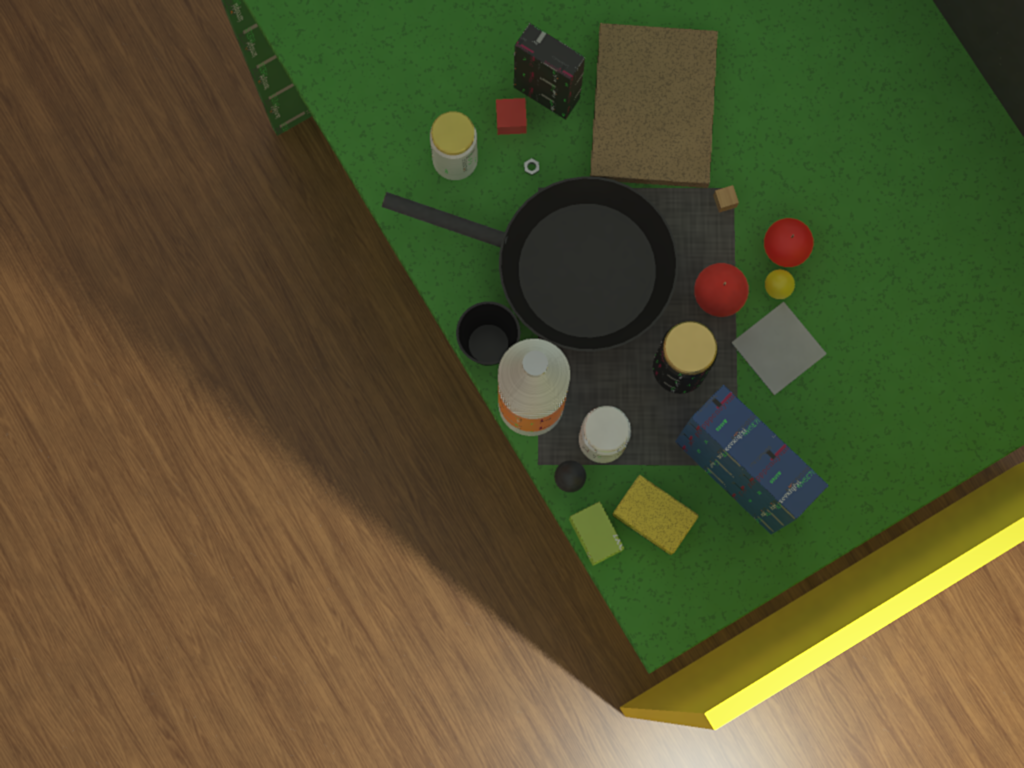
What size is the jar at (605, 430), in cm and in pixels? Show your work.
Actual size ≈ 7.6 cm
Endpoints: (591, 459), (616, 409)
Size in pixels = √((616 - 591)² + (459 - 409)²) = 56 px
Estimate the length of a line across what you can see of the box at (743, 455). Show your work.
Actual size ≈ 17.7 cm
Endpoints: (697, 411), (802, 512)
Size in pixels = √((802 - 697)² + (512 - 411)²) = 146 px
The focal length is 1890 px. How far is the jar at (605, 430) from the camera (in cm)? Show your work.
Distance = focal length × actual size / size in pixels = 1890 × 7.6 / 56 = 256.5 cm
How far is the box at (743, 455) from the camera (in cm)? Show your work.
Distance = focal length × actual size / size in pixels = 1890 × 17.7 / 146 = 229.1 cm
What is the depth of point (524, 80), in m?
2.557
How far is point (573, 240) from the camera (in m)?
2.577
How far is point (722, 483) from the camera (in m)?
2.500
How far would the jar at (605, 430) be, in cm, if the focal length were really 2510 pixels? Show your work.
Distance = focal length × actual size / size in pixels = 2510 × 7.6 / 56 = 340.6 cm
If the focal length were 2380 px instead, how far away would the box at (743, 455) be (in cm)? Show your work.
Distance = focal length × actual size / size in pixels = 2380 × 17.7 / 146 = 288.5 cm
